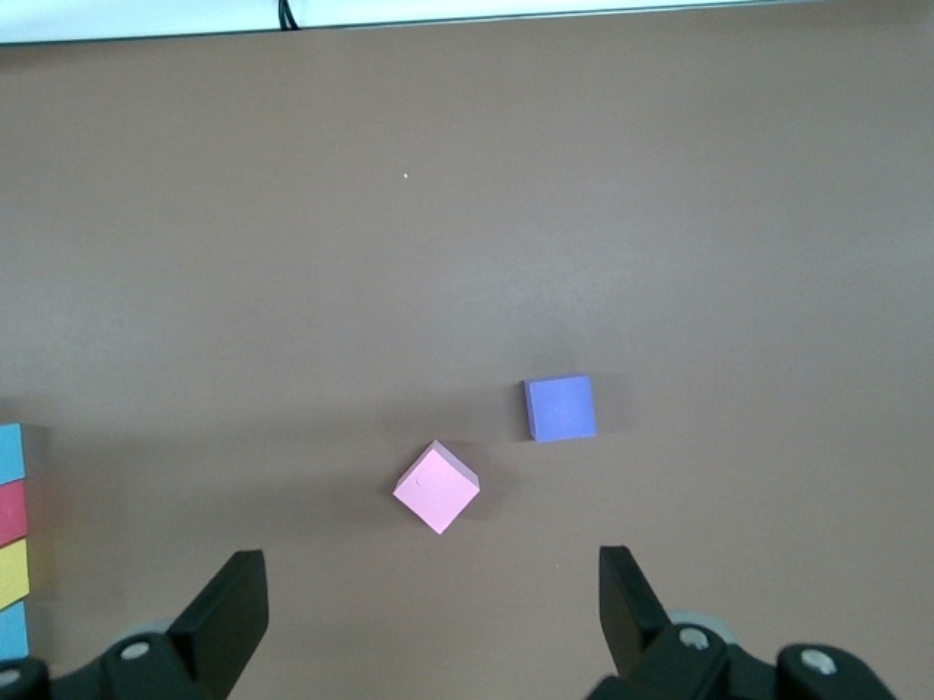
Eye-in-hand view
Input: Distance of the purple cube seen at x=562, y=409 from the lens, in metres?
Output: approx. 0.547 metres
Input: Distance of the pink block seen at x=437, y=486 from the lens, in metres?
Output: approx. 0.551 metres
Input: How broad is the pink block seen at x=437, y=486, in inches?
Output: approx. 2.6 inches
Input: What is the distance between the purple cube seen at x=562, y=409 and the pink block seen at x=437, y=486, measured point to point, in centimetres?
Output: approx. 14.3 centimetres
